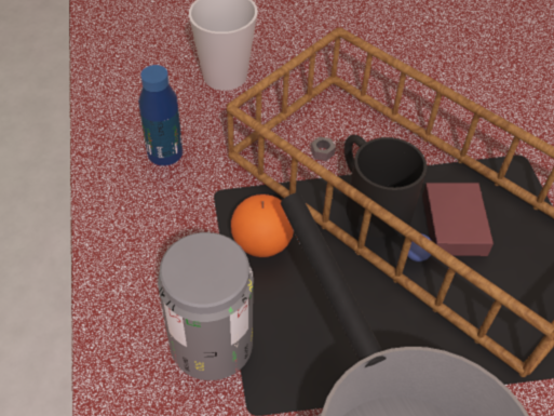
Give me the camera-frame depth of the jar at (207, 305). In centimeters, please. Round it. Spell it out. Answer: Fifty-seven centimetres.
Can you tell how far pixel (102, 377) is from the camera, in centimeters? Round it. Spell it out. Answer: Sixty-eight centimetres.
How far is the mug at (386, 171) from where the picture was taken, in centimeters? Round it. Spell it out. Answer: Eighty-two centimetres.
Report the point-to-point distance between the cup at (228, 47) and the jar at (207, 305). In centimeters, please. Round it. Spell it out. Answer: Forty-one centimetres.
